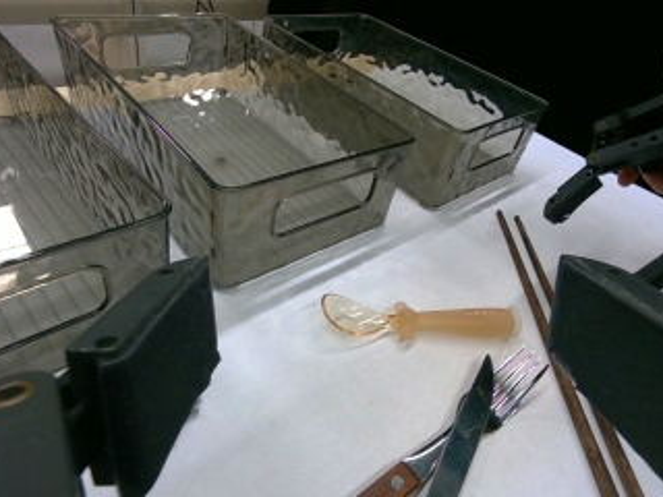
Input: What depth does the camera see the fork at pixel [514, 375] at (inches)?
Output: roughly 10.5 inches
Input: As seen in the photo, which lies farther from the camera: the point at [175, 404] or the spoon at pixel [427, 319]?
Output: the spoon at pixel [427, 319]
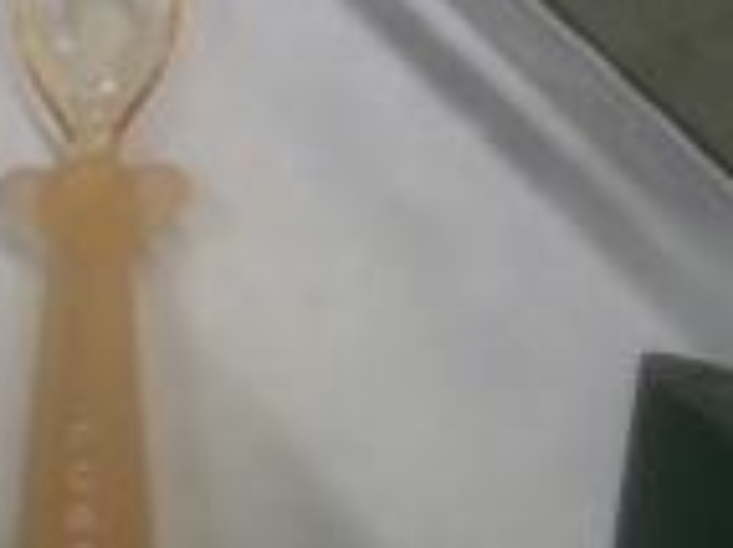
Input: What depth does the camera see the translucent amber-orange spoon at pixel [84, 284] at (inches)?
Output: roughly 5.9 inches
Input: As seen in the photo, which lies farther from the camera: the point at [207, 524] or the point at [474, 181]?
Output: the point at [474, 181]
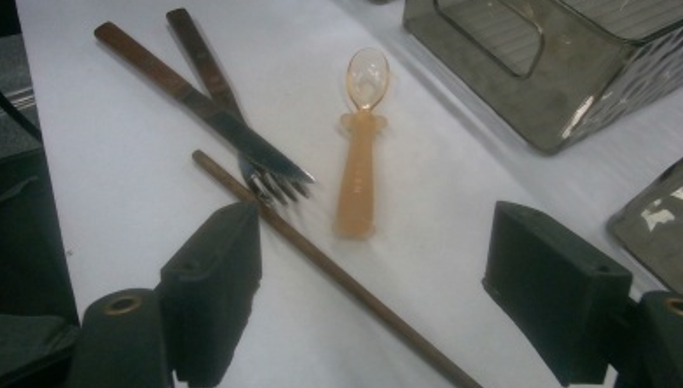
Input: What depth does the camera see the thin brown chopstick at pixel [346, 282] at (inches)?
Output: roughly 6.9 inches
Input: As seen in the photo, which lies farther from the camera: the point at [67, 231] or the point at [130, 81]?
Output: the point at [130, 81]
